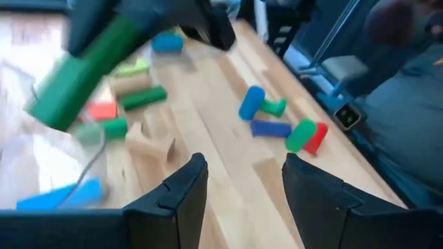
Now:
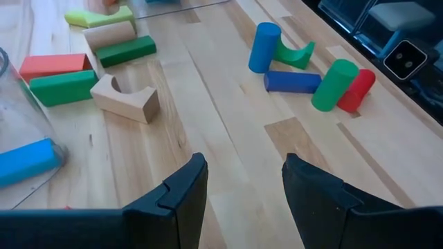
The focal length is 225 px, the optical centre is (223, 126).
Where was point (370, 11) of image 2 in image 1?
[323, 63]
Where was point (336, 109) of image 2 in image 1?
[301, 151]
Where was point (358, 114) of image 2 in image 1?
[317, 155]
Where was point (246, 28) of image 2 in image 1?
[234, 80]
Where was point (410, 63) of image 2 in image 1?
[351, 118]
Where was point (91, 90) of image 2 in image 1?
[126, 136]
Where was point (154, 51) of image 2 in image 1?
[164, 98]
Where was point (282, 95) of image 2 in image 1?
[263, 139]
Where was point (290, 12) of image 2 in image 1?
[267, 66]
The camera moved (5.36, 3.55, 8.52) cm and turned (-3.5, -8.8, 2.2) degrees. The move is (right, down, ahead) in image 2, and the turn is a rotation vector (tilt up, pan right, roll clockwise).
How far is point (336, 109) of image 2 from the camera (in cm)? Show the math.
Same point in image 1: (301, 151)
Lens distortion: small
Without the rotation = (301, 151) rotated by (3.5, 8.8, -2.2) degrees = (342, 134)
Disparity in y = 134 − 109 = 25 px
Pixels from centre = 134 − 126 = 8 px
Depth = (focal length × move down − pixels from centre × move ahead) ÷ disparity = (225 × 3.55 − 8 × 8.52) ÷ 25 = (798.75 − 68.16) ÷ 25 = 730.59 ÷ 25 = 29.2 cm
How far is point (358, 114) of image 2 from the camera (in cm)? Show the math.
Same point in image 1: (317, 155)
Lens distortion: small
Without the rotation = (317, 155) rotated by (3.5, 8.8, -2.2) degrees = (361, 138)
Disparity in y = 138 − 114 = 24 px
Pixels from centre = 138 − 126 = 12 px
Depth = (focal length × move down − pixels from centre × move ahead) ÷ disparity = (225 × 3.55 − 12 × 8.52) ÷ 24 = (798.75 − 102.24) ÷ 24 = 696.51 ÷ 24 = 29.0 cm
